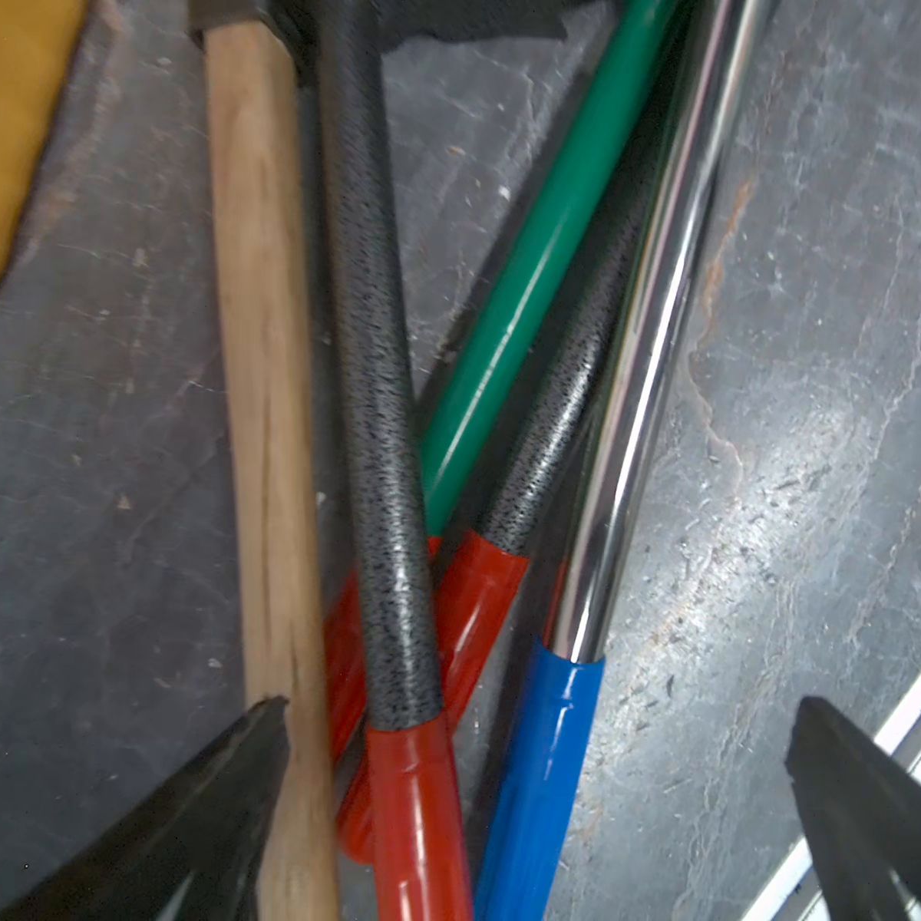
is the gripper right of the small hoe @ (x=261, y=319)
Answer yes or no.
Yes
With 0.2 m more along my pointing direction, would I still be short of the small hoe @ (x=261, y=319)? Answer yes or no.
No
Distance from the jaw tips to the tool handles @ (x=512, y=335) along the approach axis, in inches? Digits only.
4.6
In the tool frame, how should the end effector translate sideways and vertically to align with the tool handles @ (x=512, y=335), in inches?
left: 0.3; up: 1.6
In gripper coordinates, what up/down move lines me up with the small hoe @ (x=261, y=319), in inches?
up: 1.9
